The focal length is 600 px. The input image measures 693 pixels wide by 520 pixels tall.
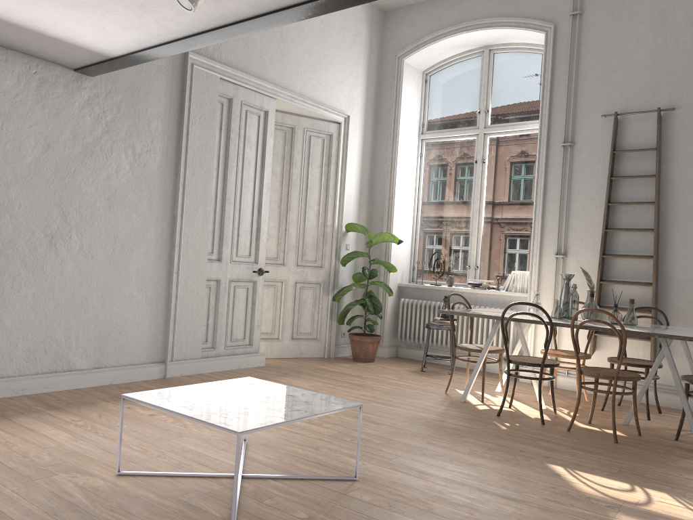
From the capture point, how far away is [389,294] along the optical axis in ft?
23.3

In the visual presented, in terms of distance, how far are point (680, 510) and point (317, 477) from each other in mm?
1804

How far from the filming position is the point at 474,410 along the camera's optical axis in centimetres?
487

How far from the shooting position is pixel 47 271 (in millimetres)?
4509

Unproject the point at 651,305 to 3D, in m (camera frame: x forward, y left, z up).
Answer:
(5.69, -2.89, -0.38)

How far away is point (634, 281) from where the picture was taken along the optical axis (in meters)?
5.79

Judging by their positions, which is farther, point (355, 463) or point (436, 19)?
point (436, 19)

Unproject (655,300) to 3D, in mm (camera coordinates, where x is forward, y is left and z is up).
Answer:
(5577, -2871, -332)

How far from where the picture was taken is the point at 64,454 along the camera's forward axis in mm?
3177

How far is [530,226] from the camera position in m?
6.96

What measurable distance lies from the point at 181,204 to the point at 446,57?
4.13 meters

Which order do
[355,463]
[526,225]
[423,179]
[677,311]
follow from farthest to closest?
[423,179] → [526,225] → [677,311] → [355,463]

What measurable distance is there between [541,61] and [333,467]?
559 centimetres

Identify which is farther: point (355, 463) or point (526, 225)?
point (526, 225)

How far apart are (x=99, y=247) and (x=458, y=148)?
4568 millimetres

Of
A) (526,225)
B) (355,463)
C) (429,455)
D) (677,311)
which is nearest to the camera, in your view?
(355,463)

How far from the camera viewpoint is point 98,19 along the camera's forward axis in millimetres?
3565

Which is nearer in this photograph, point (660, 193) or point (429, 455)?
point (429, 455)

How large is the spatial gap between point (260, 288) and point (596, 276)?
11.2ft

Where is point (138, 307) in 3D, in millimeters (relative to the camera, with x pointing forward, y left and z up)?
(5137, 1781, -364)

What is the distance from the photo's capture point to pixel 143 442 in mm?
3472

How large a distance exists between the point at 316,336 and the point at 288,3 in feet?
14.9

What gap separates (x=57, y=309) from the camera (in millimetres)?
4588
